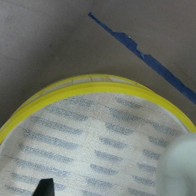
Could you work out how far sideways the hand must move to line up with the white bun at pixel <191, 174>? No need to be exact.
45 mm to the right
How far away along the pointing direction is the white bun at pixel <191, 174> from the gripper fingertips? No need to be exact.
14 mm
